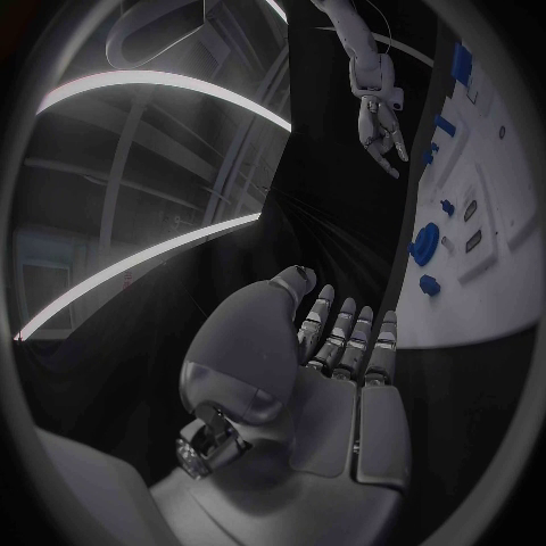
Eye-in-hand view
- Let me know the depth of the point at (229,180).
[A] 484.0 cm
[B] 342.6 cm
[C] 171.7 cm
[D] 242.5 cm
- D
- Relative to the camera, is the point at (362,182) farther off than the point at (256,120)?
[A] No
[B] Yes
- A
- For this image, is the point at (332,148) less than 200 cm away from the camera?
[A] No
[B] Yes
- B
